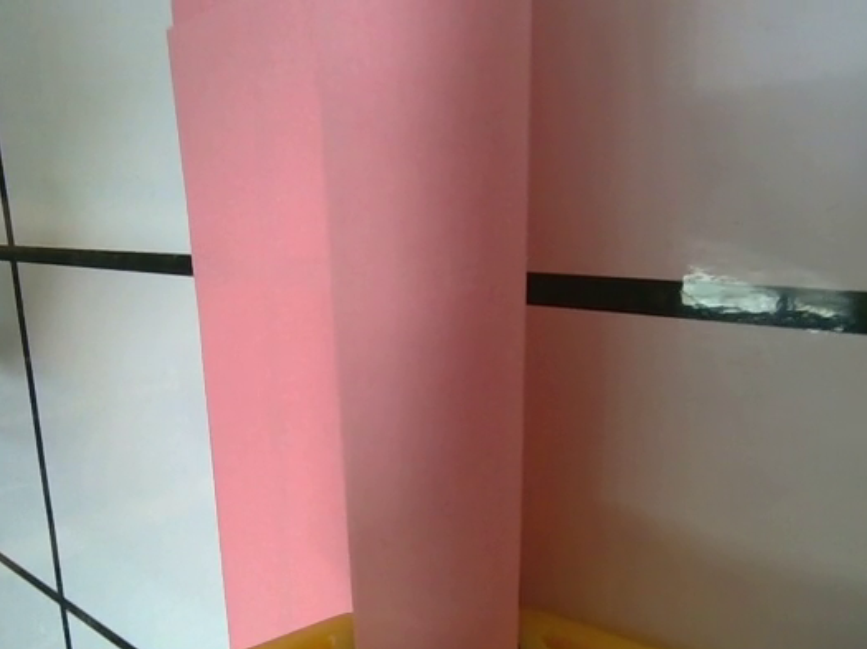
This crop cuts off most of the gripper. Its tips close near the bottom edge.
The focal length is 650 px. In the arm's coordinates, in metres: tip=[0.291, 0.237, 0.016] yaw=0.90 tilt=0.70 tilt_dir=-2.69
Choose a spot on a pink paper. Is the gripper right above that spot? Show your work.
Pink paper: pixel (423, 78)
Going straight down, the gripper lands at: (465, 625)
Offset right in the picture ≈ 0.020 m (measured parallel to the ground, though from here the point appears left of the landing spot)
Offset up in the picture ≈ 0.065 m
Picture right, in the arm's axes = (cos(yaw), sin(yaw)) = (cos(0.90), sin(0.90)) = (0.622, 0.783)
Picture up, in the arm's axes = (-sin(yaw), cos(yaw)) = (-0.783, 0.622)
Move = offset right · picture right + offset up · picture up = 0.020 · (0.622, 0.783) + 0.065 · (-0.783, 0.622) = (-0.038, 0.056) m
New position = tip + move = (0.291, 0.237) + (-0.038, 0.056) = (0.253, 0.293) m
Distance to move = √((-0.038)² + 0.056²) = 0.068 m
Lined up (within 0.02 m)? 0.068 ≥ 0.02, so no
